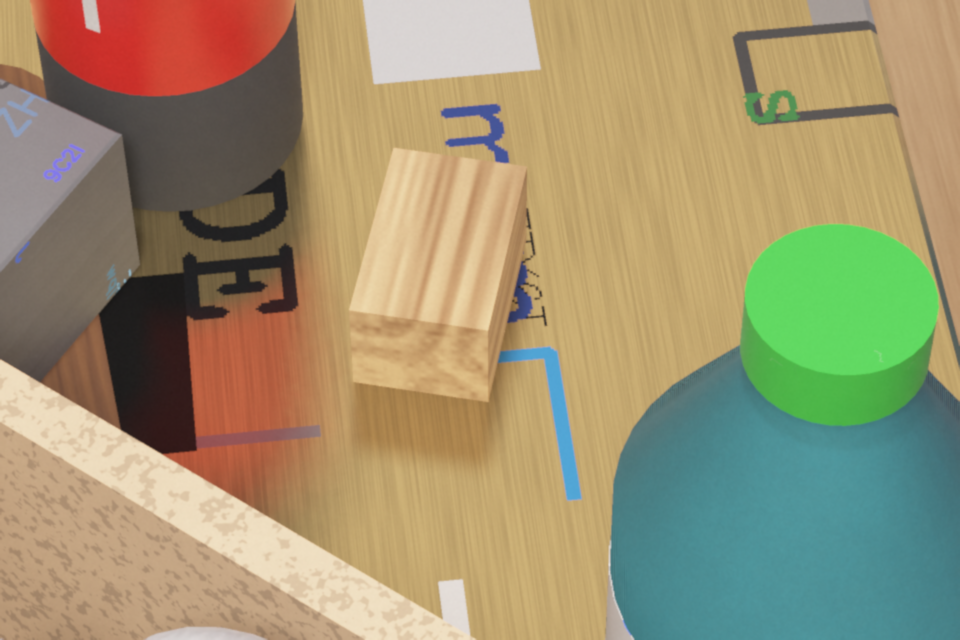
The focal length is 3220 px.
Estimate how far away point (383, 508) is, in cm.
69.7
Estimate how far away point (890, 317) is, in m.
0.497
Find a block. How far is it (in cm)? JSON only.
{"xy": [439, 274], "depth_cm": 70.4}
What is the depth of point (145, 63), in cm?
70.9
